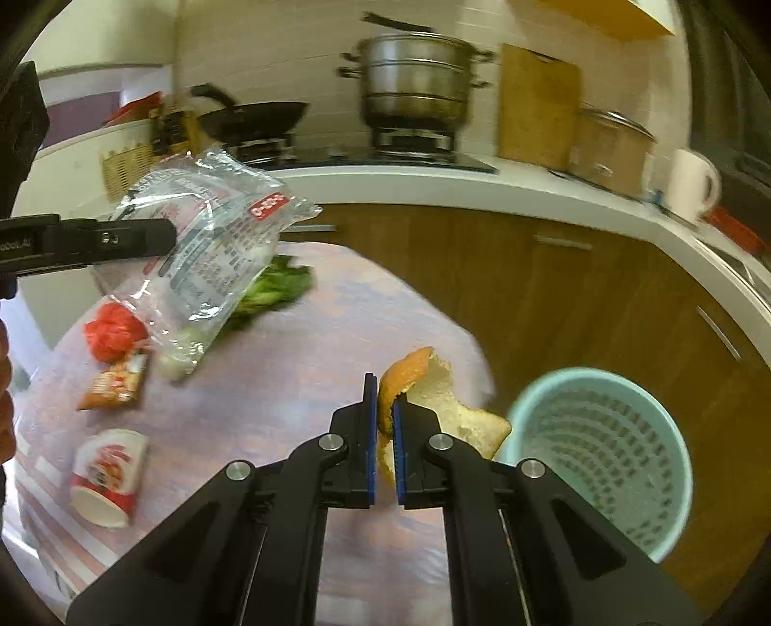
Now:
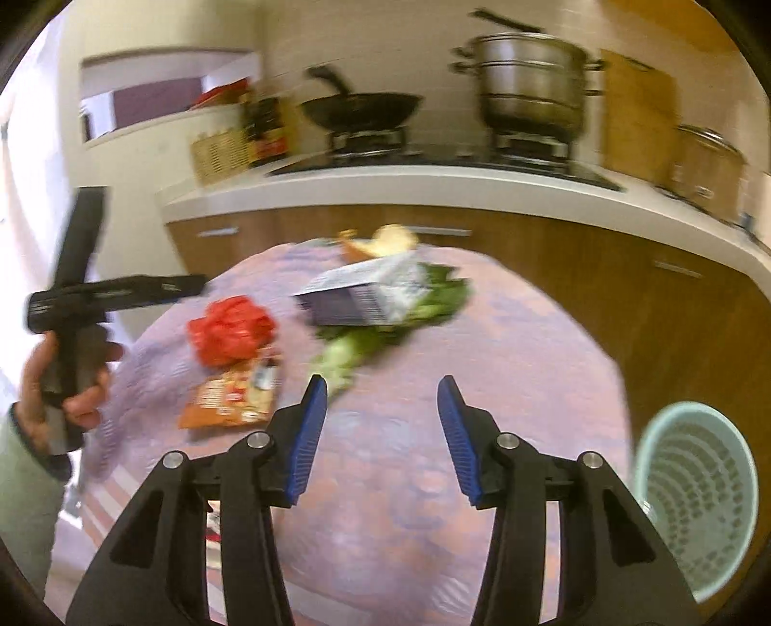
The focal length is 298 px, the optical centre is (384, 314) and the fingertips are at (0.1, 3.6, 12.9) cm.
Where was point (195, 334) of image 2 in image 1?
[90, 335]
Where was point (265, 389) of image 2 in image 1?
[133, 372]
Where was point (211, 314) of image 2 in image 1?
[100, 316]
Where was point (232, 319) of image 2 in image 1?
[114, 318]
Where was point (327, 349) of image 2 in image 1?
[177, 337]
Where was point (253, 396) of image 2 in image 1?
[127, 380]
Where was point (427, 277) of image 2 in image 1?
[267, 267]
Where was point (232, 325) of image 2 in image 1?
[114, 323]
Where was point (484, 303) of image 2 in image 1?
[328, 288]
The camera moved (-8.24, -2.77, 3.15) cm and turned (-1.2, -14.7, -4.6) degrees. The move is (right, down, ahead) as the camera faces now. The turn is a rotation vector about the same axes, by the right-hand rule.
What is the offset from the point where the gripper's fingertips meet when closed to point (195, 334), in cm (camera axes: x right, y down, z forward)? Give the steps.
In image 1: (90, 335)
Lens distortion: too large to triangulate
Depth: about 25.6 cm
Right of the camera: about -19.0 cm
Down from the camera: about 2.1 cm
From the fingertips = (right, down, depth) - fingertips = (-19.0, 2.1, 25.6) - (0.1, 3.6, 12.9) = (-19.1, -1.5, 12.7) cm
Would the fingertips close on that exact spot? no
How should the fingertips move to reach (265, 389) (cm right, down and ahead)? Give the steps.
In image 1: (133, 372)
Lens distortion: too large to triangulate
Depth: about 23.0 cm
Right of the camera: about -10.0 cm
Down from the camera: about 6.4 cm
From the fingertips = (right, down, depth) - fingertips = (-10.0, 6.4, 23.0) - (0.1, 3.6, 12.9) = (-10.1, 2.8, 10.1) cm
Would the fingertips close on that exact spot? no
